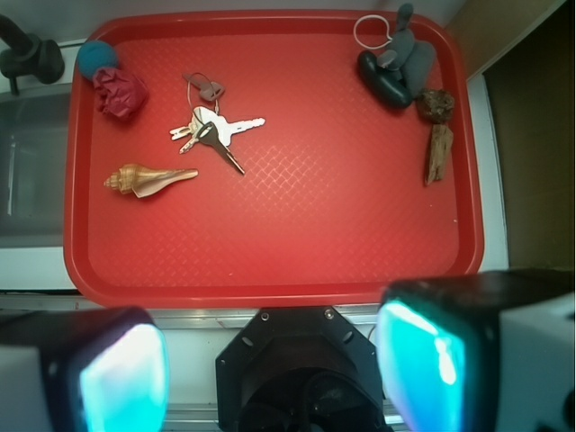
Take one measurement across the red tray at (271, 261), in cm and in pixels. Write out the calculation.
Real size ≈ 40.6 cm
Edges: (68, 160), (475, 157)
Size in pixels = √((475 - 68)² + (160 - 157)²) = 407 px
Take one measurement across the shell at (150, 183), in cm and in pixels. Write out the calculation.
Real size ≈ 2.5 cm
Edges: (149, 195), (152, 168)
Size in pixels = √((152 - 149)² + (195 - 168)²) = 27 px
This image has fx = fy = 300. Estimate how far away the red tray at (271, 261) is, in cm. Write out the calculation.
Distance = focal length × real size / size in pixels = 300 × 40.6 / 407 = 29.9 cm
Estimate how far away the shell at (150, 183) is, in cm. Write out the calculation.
Distance = focal length × real size / size in pixels = 300 × 2.5 / 27 = 27.8 cm
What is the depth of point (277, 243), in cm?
28.9
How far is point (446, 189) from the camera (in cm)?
29.6
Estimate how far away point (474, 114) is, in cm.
30.9
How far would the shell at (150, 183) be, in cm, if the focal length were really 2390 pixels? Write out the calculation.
Distance = focal length × real size / size in pixels = 2390 × 2.5 / 27 = 221.3 cm
